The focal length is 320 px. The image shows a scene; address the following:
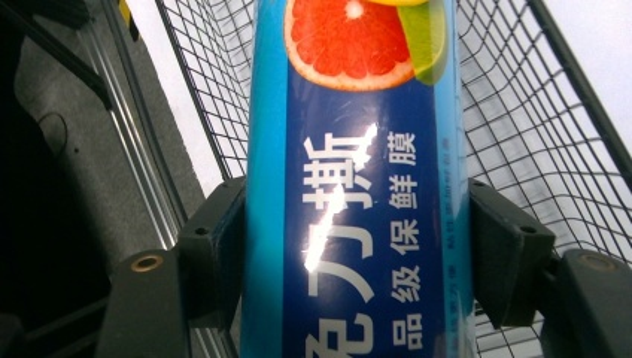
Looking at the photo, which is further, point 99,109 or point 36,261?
point 99,109

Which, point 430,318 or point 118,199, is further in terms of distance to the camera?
point 118,199

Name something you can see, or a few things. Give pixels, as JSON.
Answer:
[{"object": "blue cling-film box", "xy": [356, 194]}]

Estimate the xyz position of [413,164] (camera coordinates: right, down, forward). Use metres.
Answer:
(0.020, -0.003, 0.068)

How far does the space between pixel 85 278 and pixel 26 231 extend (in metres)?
0.248

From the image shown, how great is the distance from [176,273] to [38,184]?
154.6 cm

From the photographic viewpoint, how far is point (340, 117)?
69 millimetres

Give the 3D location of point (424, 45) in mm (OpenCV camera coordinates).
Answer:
(24, -29, 71)

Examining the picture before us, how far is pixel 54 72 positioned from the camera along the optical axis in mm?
1426

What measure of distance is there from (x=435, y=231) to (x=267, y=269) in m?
0.037

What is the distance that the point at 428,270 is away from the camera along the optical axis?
6.6cm

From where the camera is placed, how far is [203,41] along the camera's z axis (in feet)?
0.826

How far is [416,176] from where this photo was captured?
68mm

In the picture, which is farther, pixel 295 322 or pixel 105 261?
pixel 105 261

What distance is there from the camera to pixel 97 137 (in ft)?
4.385

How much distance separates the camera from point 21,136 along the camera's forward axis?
4.151 feet

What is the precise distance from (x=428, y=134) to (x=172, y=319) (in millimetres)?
61

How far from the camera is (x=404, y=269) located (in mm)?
65
